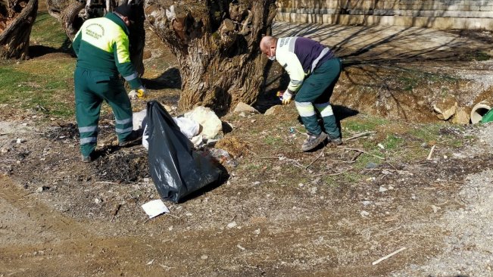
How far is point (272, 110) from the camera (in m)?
6.664
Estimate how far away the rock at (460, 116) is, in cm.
769.9
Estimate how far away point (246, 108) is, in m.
7.062
